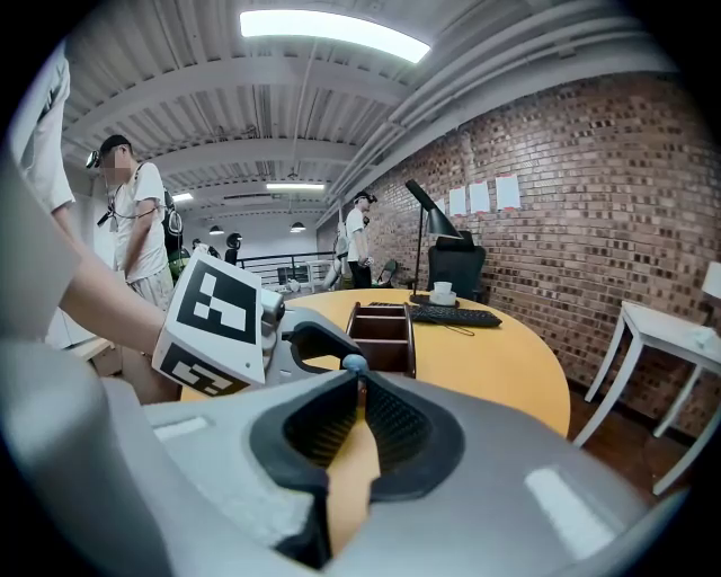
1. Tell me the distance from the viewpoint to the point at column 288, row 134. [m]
2.121 m
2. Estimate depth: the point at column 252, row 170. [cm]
304.6 cm
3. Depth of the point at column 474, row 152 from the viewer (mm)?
1282 mm
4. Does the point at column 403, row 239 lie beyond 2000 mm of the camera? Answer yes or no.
yes
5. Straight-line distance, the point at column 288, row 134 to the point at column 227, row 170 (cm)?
188.0 cm
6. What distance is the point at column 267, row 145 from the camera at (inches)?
82.8 in
